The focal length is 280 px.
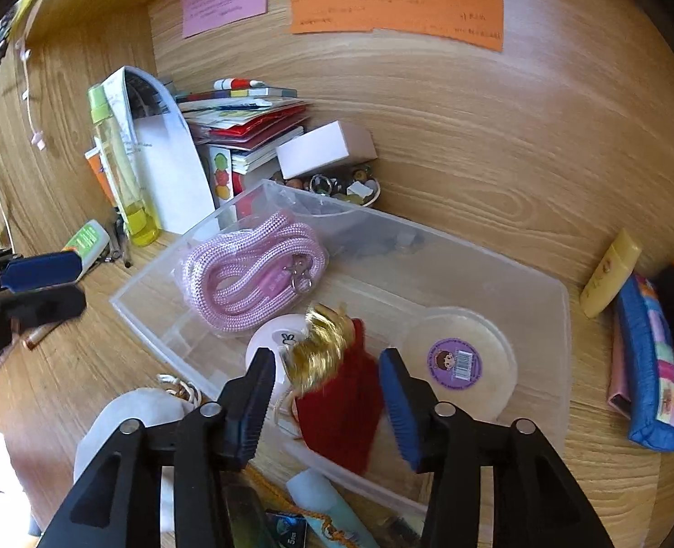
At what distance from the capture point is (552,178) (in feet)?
0.666

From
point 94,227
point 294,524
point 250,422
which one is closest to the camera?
point 250,422

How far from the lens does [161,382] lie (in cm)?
17.6

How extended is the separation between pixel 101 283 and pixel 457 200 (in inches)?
16.74

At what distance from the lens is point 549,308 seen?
15.4cm

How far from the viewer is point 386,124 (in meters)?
0.255

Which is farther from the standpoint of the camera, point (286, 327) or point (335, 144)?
point (335, 144)

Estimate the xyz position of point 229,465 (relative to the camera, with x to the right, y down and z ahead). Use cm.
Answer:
(-2.8, 5.1, 5.8)

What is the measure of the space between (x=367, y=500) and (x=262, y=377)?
0.369 ft

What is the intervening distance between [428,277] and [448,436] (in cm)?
15.4

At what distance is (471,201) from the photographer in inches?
10.42

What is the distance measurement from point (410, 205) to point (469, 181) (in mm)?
73

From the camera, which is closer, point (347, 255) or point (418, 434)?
point (418, 434)

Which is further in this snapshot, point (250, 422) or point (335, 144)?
point (335, 144)

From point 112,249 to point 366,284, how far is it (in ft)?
1.069

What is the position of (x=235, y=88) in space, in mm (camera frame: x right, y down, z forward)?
(-111, -213, 254)

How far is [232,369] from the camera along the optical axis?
18.9cm

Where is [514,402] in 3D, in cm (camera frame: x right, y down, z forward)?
(13.5, 9.4, 16.4)

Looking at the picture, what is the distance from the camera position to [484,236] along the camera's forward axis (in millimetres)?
280

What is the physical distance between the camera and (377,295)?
0.237m

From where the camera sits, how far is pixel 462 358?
0.124 metres

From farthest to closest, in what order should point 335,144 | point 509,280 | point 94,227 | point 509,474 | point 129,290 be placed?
point 94,227 > point 335,144 > point 509,280 > point 129,290 > point 509,474

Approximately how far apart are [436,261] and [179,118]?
23.2 centimetres
